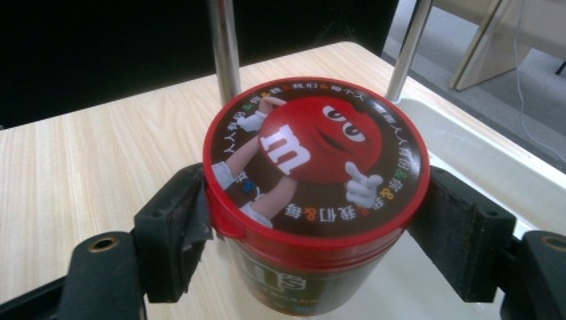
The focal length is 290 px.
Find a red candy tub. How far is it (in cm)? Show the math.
Location: (317, 156)
Endpoints: (217, 115), (386, 250)
Apparent size = √((386 - 217)² + (250 - 115)²) = 216 px
Real size ≈ 6.4 cm
Depth = focal length × real size / apparent size = 290 × 6.4 / 216 = 8.6 cm
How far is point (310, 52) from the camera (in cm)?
48.0
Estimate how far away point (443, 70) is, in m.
1.694
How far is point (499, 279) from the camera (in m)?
0.070
